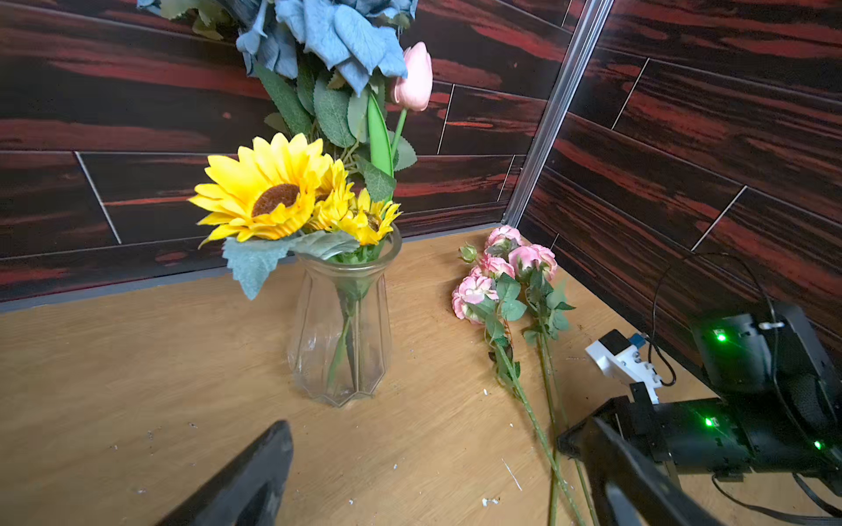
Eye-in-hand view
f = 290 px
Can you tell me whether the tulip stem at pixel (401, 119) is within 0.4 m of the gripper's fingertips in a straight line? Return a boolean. True
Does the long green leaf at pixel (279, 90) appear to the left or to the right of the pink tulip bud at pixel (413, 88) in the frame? left
